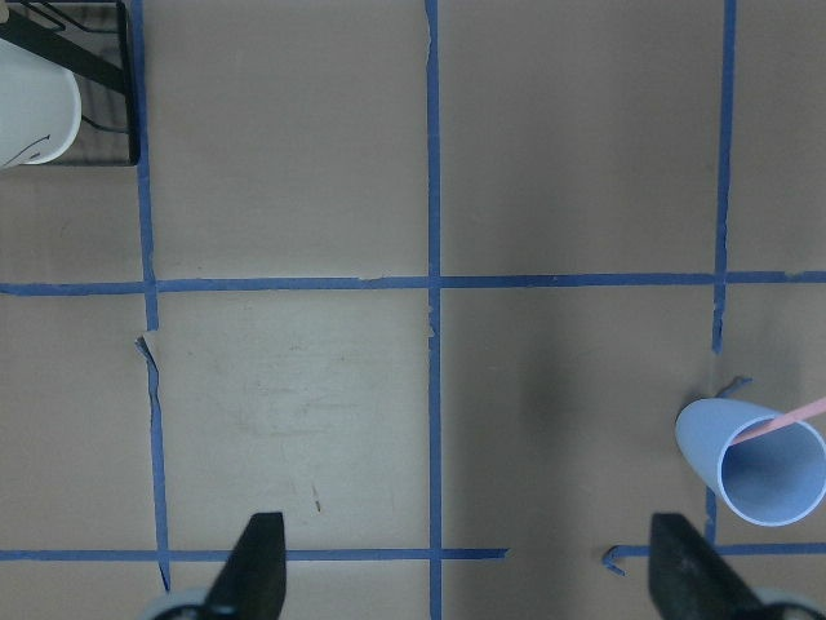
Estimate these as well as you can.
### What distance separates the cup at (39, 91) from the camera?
38.6 cm

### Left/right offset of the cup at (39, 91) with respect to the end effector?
left: 25.9 cm

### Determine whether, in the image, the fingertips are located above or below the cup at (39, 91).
below

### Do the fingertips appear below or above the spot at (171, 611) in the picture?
above

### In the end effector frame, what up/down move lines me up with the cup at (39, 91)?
up: 17.4 cm

